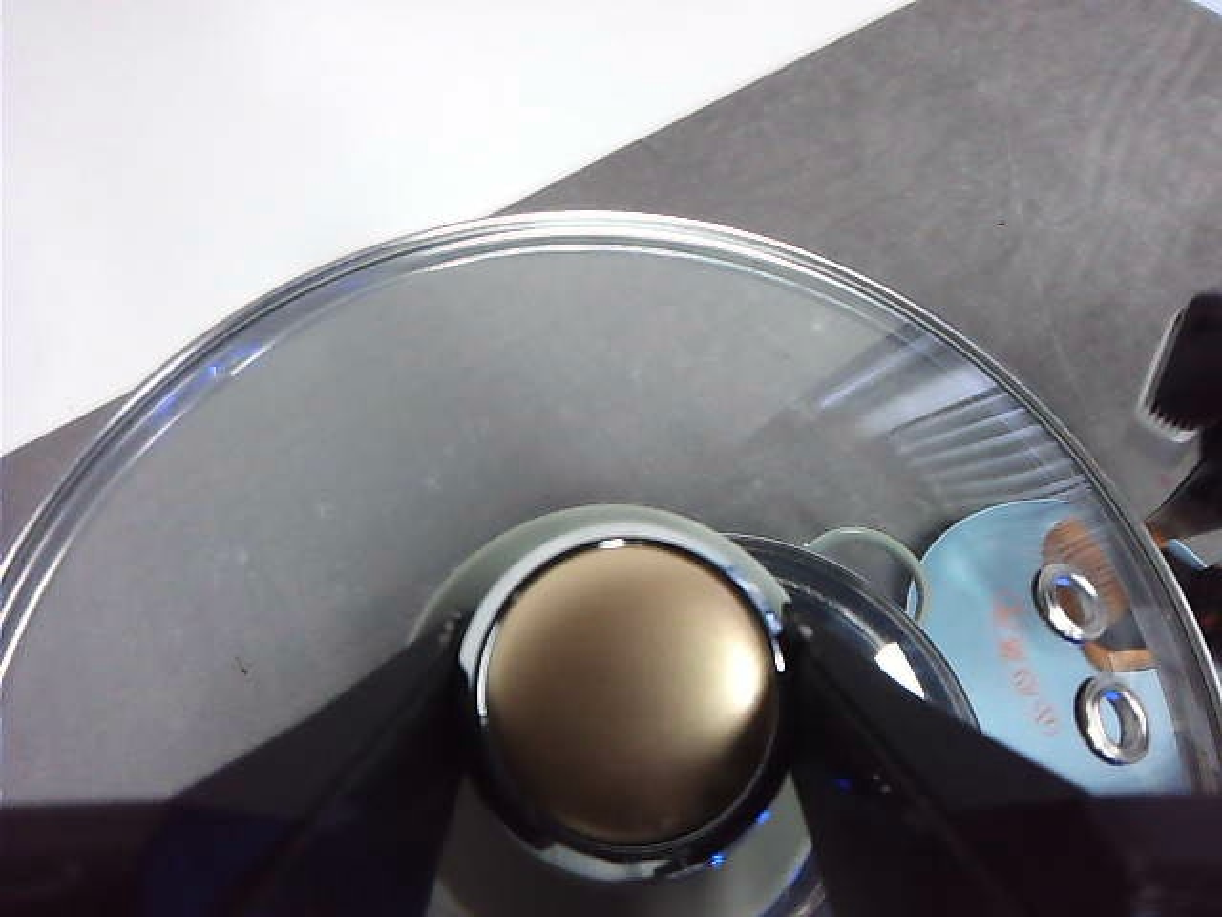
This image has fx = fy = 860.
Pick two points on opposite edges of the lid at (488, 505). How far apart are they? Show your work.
Physical size: about 21.6 cm
Endpoints: (42, 509), (1113, 500)
Apparent size = sqrt((1113 - 42)^2 + (509 - 500)^2) = 1071 px
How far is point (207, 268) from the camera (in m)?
0.681
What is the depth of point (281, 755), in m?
0.087
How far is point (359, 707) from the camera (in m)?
0.097
